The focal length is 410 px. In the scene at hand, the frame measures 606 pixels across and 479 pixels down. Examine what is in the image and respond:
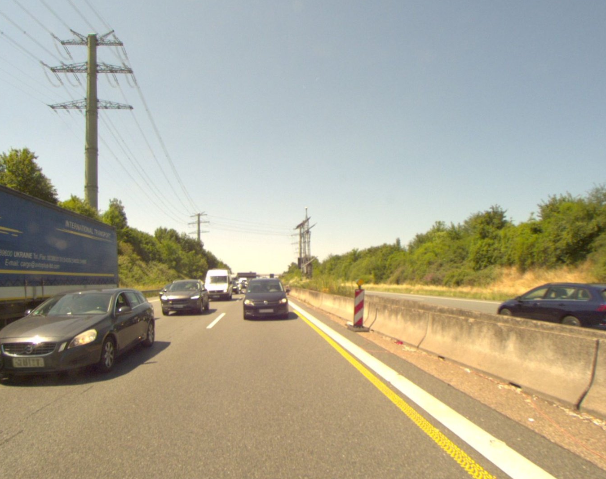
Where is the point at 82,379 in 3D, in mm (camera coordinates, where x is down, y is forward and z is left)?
(2171, 5823, 3445)

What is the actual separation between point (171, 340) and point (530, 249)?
140ft

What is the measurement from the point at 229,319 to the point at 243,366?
368 inches

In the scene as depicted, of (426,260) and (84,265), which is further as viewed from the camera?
(426,260)

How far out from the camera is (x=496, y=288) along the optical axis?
4432cm

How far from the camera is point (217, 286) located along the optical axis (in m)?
30.6

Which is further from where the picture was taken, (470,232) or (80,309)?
(470,232)

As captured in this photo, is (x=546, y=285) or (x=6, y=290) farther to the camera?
(x=546, y=285)

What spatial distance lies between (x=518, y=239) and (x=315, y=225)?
26.7 metres

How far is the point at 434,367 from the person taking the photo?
764cm

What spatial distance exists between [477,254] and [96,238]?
47.2 meters

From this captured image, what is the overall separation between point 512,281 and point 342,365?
41028 millimetres

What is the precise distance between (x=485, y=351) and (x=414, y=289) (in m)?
52.5

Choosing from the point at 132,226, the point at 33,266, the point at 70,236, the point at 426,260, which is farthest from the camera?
the point at 132,226

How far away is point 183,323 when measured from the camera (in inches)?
603

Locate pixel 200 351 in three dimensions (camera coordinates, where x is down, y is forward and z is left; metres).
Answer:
(2.65, 9.22, 2.46)

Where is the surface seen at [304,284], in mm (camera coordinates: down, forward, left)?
(3536, 31308, 68)

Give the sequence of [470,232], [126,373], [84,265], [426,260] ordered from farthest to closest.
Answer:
[426,260] → [470,232] → [84,265] → [126,373]

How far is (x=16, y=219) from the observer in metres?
9.89

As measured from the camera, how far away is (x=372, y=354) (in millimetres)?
8701

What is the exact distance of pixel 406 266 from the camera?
249 feet

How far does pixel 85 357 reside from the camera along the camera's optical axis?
5984 mm

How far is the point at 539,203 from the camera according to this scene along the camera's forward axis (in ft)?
156
